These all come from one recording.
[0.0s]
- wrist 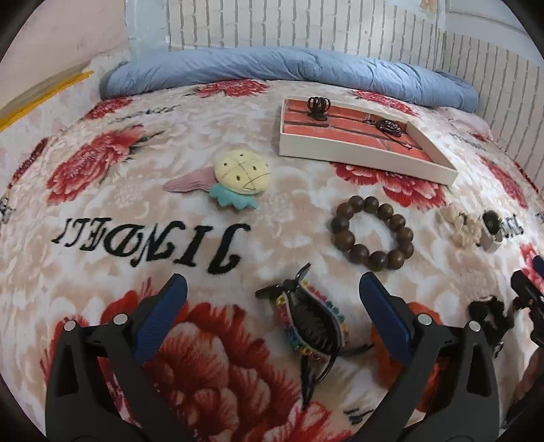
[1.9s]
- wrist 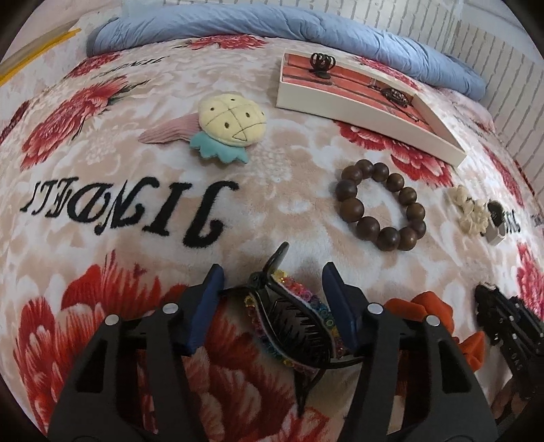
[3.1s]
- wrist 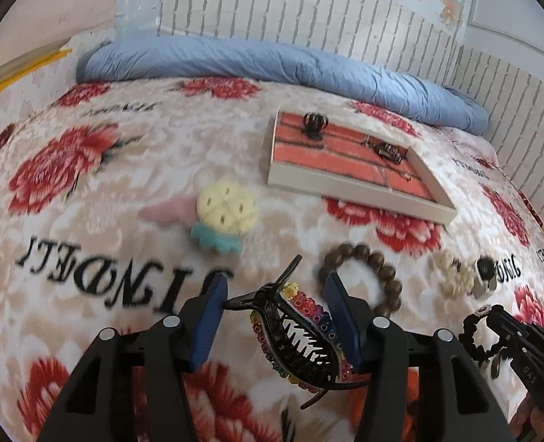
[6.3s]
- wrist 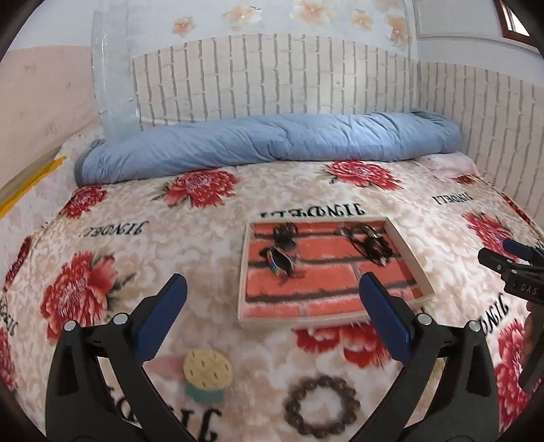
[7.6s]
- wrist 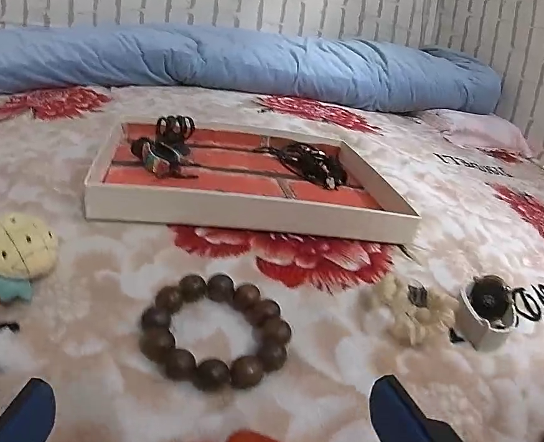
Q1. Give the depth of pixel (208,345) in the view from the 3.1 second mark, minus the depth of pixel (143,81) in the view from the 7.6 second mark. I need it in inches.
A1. -30 inches

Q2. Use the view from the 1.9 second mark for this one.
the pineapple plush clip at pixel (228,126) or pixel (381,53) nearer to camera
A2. the pineapple plush clip at pixel (228,126)

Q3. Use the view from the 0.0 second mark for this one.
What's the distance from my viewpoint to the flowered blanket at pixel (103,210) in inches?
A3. 8 inches

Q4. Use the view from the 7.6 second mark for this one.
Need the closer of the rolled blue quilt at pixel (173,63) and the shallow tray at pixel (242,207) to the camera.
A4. the shallow tray

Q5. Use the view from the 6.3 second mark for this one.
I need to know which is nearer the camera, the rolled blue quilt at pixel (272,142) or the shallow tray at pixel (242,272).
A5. the shallow tray

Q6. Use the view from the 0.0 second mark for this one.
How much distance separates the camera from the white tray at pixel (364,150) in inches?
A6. 10 inches

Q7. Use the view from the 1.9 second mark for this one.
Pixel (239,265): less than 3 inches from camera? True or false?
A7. false

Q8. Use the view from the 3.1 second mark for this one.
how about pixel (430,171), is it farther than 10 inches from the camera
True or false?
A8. true

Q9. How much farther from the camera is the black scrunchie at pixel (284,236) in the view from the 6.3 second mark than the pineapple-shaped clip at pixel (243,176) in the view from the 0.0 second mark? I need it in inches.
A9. 9 inches

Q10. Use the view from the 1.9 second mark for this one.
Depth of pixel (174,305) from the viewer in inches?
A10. 3 inches

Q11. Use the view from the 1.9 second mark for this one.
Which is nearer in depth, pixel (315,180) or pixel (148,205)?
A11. pixel (148,205)

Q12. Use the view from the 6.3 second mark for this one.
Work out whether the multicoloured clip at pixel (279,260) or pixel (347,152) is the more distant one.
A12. pixel (347,152)

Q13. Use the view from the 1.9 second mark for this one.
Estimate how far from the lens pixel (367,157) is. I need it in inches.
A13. 8 inches

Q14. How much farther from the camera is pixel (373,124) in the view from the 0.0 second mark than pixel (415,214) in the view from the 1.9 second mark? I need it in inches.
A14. 11 inches

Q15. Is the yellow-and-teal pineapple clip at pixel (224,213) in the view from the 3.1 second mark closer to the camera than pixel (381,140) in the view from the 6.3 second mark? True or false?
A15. true

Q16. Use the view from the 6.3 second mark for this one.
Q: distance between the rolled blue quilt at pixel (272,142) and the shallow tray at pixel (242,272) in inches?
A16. 22 inches

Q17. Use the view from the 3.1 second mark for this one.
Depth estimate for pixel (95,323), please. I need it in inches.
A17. 5 inches

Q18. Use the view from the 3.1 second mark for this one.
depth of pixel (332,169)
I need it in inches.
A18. 14 inches

